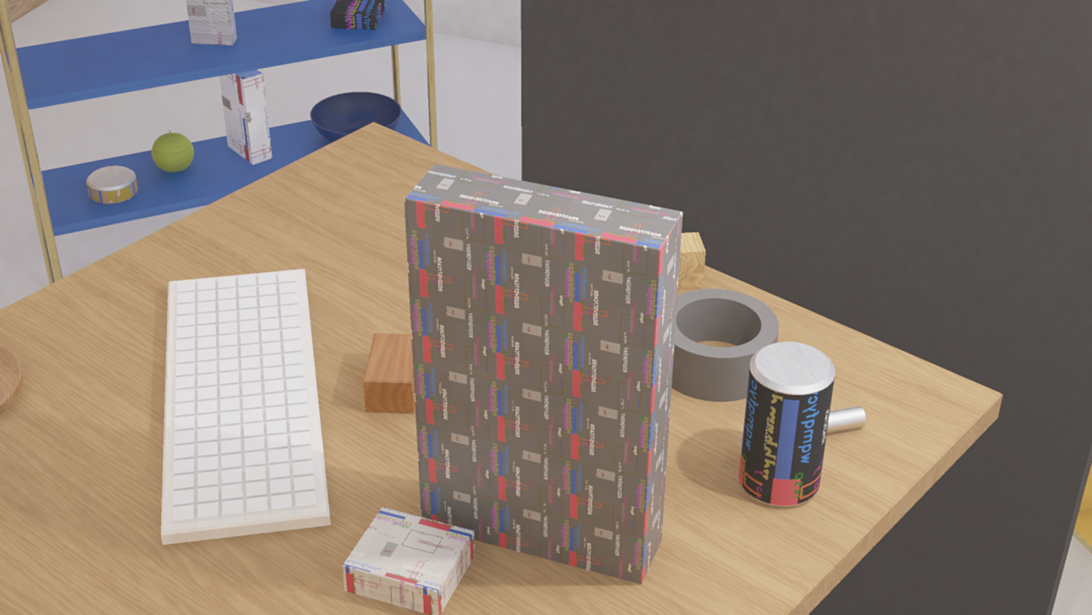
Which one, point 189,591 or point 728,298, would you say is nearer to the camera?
point 189,591

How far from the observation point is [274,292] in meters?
1.477

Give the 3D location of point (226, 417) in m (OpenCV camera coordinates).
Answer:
(-0.270, 0.093, 1.322)

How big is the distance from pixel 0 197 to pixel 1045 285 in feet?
7.792

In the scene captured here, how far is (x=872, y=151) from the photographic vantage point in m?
1.696

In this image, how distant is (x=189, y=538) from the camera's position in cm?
121.6

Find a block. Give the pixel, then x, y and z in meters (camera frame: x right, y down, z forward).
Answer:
(691, 261), at (0.139, -0.044, 1.497)

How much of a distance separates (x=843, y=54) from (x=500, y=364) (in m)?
0.721

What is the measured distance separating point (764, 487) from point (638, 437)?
0.185 meters

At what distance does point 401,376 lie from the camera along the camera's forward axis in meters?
1.339

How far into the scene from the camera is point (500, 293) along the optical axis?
108.0 centimetres

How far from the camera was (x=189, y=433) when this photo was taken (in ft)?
4.277

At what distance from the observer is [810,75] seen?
170.4 cm

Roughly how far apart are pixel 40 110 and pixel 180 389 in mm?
2481

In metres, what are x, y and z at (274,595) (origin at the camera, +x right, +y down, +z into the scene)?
(-0.204, 0.216, 1.174)

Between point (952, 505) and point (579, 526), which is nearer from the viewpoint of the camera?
point (579, 526)

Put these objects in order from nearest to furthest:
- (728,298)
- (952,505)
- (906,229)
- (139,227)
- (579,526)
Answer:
(579,526) → (728,298) → (906,229) → (952,505) → (139,227)

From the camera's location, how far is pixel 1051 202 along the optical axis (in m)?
1.579
